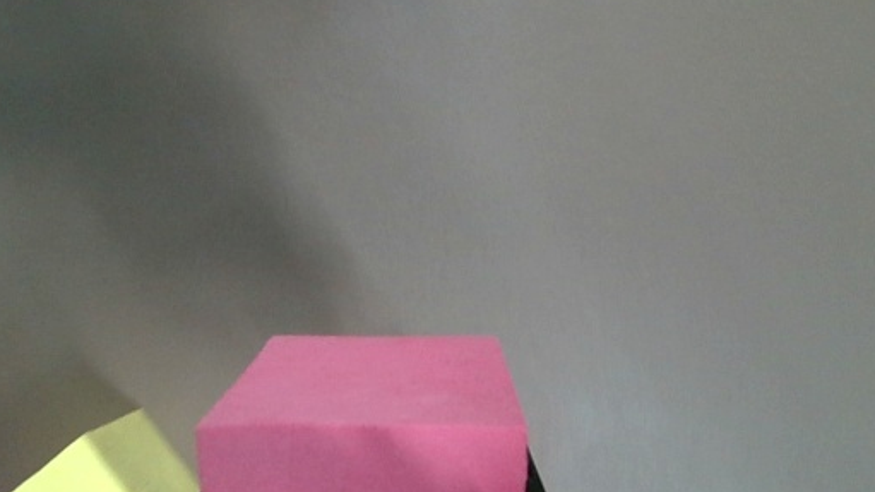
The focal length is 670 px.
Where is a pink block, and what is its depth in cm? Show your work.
Location: (363, 460)
Opposite edges: (201, 486), (524, 486)
Size in the image = 524 - 201 = 323 px
True size ≈ 5.8 cm
Distance from the camera = focal length * true size / size in the image = 670 * 5.8 / 323 = 12.0 cm
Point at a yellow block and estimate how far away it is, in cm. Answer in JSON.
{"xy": [120, 477], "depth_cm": 26.6}
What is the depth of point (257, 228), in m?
0.33
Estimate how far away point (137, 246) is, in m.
0.32
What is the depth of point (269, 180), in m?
0.33
